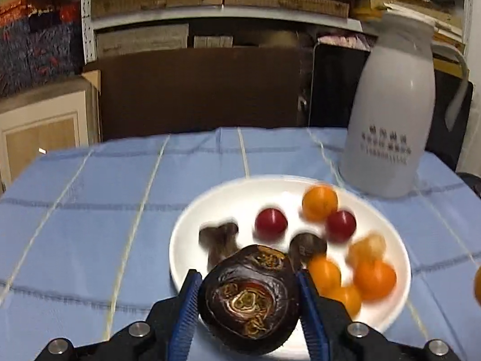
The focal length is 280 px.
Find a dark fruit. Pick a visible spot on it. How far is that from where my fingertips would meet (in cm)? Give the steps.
Where the fingertips would meet: pixel (246, 281), depth: about 13.1 cm
Dark fruit: pixel (250, 293), depth: about 10.3 cm
Forward = object depth - fingertip depth = 10.3 - 13.1 = -2.8 cm
Right of the fingertips: about 0.1 cm
Down from the fingertips: about -0.2 cm
Total distance = sqrt(forward^2 + right^2 + down^2) = sqrt((-2.8)^2 + 0.1^2 + (-0.2)^2) = 2.8 cm
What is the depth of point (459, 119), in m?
1.103
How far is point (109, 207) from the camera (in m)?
0.371
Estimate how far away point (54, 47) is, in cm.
85.4
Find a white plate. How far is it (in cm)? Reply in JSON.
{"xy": [240, 199], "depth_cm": 36.3}
